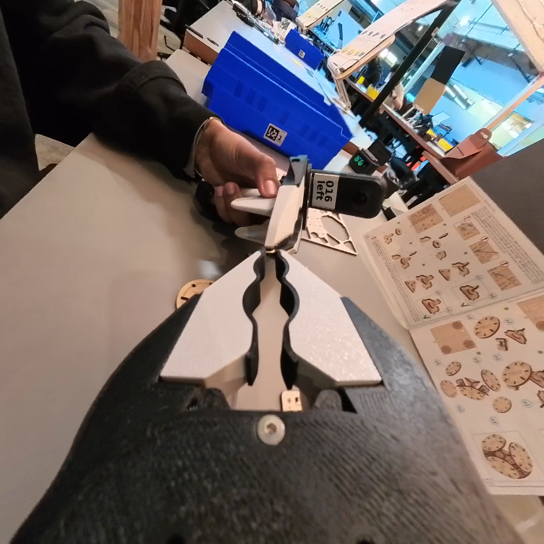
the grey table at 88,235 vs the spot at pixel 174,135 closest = The grey table at 88,235
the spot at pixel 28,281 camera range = 15.5 cm
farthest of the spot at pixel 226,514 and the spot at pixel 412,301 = The spot at pixel 412,301
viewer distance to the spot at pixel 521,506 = 25.1 cm
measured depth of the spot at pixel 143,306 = 18.2 cm
